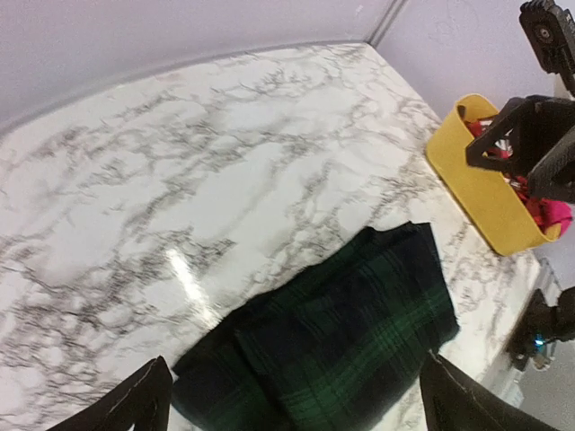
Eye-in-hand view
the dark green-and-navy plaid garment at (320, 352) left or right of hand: Right
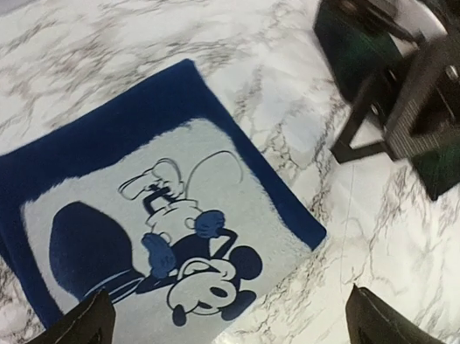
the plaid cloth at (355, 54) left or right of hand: Right
